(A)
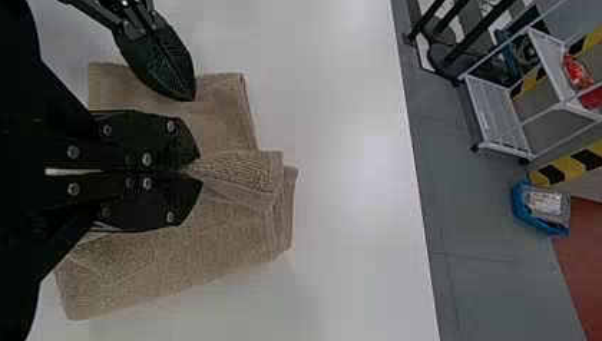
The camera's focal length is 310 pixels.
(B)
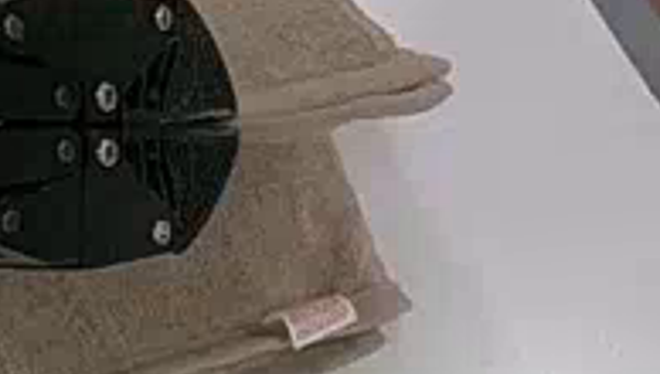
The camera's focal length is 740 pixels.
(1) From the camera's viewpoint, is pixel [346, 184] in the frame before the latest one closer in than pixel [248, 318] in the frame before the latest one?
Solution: No
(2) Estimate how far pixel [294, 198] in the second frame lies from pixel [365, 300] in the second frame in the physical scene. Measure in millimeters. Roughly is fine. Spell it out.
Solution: Fifty-three millimetres
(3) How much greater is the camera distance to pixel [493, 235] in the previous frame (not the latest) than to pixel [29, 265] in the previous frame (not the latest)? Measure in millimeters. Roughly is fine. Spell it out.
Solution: One thousand four hundred eighty-one millimetres
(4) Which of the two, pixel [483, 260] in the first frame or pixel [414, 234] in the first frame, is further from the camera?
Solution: Pixel [483, 260] in the first frame
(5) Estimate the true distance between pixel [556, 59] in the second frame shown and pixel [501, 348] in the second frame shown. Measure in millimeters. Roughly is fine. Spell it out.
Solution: Two hundred five millimetres
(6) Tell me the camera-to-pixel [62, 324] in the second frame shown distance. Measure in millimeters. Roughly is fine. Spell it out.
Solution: Two hundred seventy-seven millimetres
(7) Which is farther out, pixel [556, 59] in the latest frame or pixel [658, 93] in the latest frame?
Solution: Pixel [658, 93] in the latest frame
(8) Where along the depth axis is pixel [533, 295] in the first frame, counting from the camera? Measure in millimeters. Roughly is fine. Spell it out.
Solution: One thousand five hundred one millimetres
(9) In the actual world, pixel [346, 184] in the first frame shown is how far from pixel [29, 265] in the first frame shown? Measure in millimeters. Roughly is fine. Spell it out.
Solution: Three hundred thirty-five millimetres
